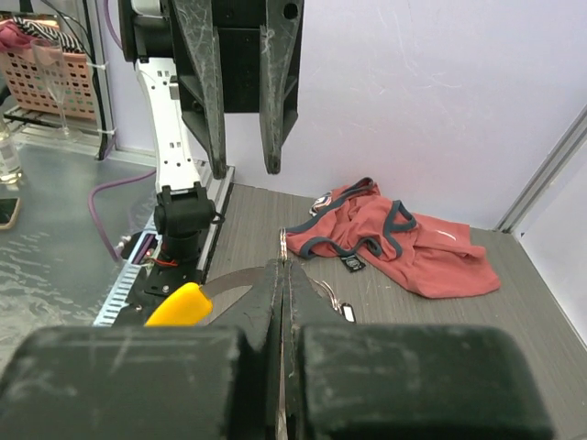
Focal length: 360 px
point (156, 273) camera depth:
593 mm
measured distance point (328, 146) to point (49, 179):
596 mm
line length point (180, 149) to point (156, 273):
208 mm
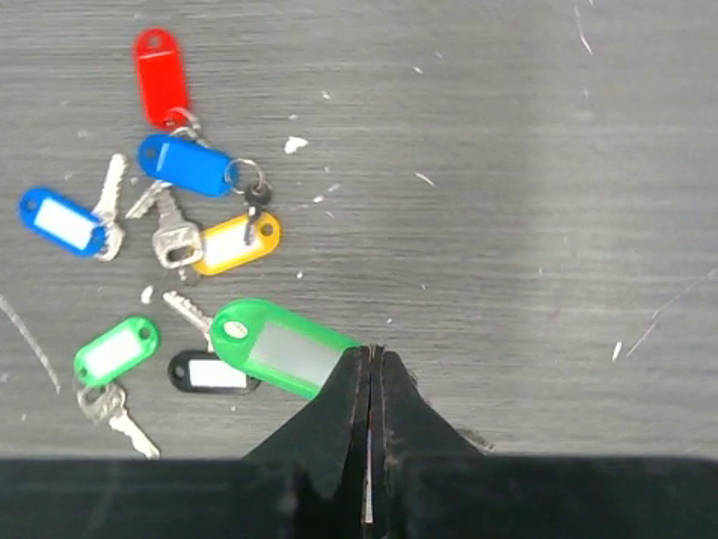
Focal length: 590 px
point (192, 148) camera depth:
286 mm
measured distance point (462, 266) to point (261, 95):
126 mm
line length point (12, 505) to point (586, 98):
284 mm
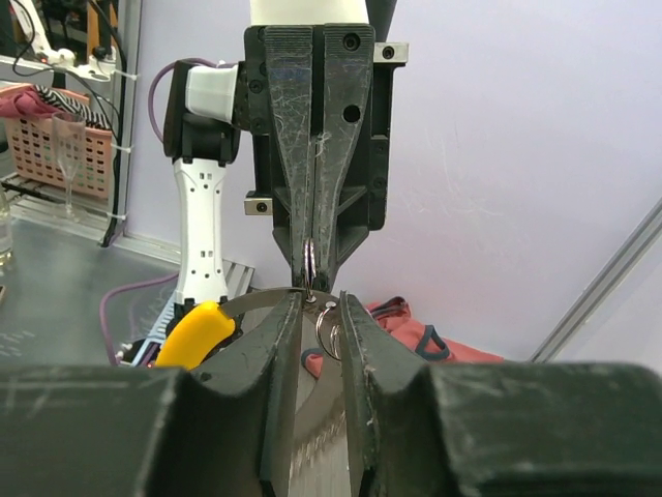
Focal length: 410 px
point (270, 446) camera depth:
67 mm
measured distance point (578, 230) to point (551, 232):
53 mm
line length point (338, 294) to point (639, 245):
611 mm
